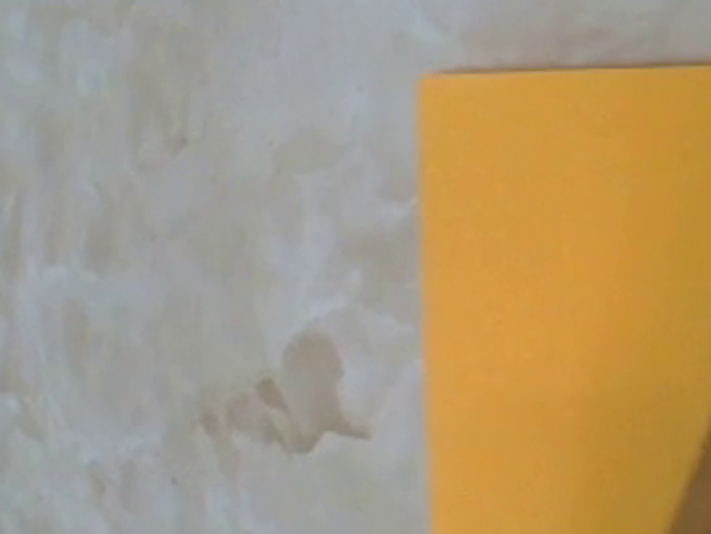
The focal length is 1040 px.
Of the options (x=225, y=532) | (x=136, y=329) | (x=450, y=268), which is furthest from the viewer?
(x=136, y=329)

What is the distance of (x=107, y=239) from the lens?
0.326 metres

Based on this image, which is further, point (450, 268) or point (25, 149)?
point (25, 149)

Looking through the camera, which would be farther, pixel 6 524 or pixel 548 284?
pixel 6 524

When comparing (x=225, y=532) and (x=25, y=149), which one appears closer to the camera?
(x=225, y=532)

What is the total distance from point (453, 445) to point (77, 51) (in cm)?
18.5

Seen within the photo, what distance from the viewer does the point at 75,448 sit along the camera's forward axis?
0.379 metres

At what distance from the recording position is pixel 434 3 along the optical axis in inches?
7.50

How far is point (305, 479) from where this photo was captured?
252 mm

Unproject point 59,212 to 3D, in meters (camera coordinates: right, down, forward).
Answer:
(-0.096, -0.017, 0.355)

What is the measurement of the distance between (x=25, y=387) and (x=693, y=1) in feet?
1.080

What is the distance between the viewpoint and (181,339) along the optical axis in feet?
0.970

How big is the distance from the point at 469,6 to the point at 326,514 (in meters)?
0.125

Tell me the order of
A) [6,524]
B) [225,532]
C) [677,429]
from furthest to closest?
1. [6,524]
2. [225,532]
3. [677,429]

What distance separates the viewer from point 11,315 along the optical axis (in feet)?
1.354

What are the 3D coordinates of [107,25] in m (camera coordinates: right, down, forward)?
(-0.069, -0.067, 0.304)

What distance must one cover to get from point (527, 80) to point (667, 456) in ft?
0.214

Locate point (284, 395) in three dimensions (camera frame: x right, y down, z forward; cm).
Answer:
(-1.7, 3.1, 25.4)

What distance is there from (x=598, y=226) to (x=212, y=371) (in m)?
0.146

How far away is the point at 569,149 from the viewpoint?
167mm

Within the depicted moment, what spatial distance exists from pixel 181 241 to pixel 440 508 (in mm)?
115

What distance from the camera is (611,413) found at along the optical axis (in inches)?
6.52

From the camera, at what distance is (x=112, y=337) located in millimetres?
336
